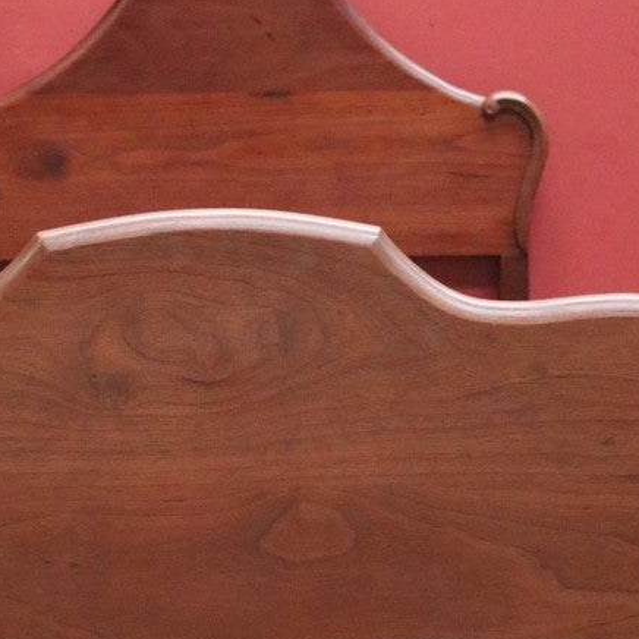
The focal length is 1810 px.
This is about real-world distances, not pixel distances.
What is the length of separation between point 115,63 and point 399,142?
54 cm

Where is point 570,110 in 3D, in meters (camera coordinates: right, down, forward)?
(0.47, -0.39, 3.47)

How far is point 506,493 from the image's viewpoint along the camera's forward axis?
5.44 ft

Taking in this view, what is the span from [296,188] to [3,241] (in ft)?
1.79

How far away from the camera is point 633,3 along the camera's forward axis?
3454mm

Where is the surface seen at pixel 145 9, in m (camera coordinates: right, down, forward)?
(-0.32, -0.56, 3.29)

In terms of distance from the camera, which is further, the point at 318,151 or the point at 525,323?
the point at 318,151

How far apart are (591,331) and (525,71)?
74.2 inches

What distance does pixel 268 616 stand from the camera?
1.66 m

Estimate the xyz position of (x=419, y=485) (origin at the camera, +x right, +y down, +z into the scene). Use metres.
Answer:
(0.09, 0.15, 1.65)

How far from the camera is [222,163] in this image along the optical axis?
3309mm

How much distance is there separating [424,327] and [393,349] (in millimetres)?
34

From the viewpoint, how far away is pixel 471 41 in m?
3.45

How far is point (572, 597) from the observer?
167 centimetres

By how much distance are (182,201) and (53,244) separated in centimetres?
172

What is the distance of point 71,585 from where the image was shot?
1.64m

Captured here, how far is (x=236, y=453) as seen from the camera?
1.64m

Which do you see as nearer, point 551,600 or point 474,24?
point 551,600

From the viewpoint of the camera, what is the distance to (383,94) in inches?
131

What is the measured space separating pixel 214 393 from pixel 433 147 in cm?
178

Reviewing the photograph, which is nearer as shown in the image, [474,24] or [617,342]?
[617,342]
